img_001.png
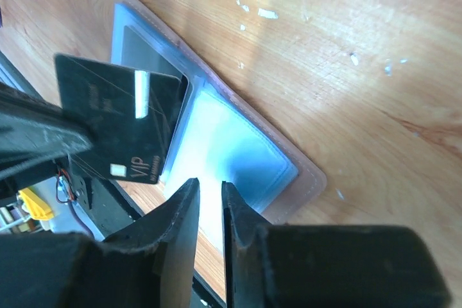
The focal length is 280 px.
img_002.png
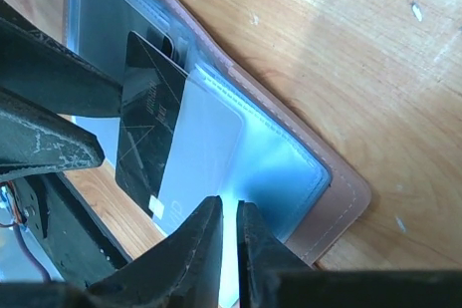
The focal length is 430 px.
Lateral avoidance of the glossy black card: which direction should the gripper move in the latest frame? Right
